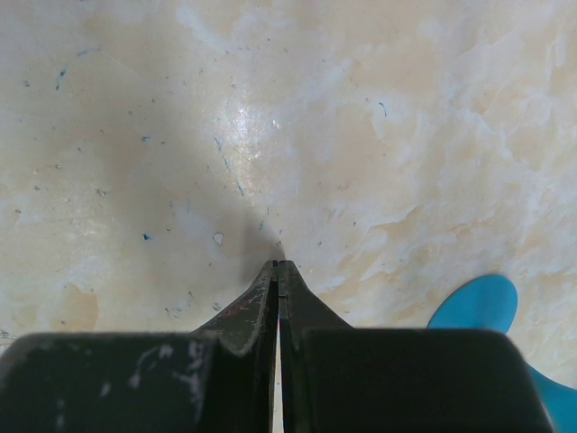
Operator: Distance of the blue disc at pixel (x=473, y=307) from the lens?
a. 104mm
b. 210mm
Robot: b
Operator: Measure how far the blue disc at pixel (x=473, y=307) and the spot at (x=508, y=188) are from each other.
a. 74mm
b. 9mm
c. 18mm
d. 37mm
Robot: a
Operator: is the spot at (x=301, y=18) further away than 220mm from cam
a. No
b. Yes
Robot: a
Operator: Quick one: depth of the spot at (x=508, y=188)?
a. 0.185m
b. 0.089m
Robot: a
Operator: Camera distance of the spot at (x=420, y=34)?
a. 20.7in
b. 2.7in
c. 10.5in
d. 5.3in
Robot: d
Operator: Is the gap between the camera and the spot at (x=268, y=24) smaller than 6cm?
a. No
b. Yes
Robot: a
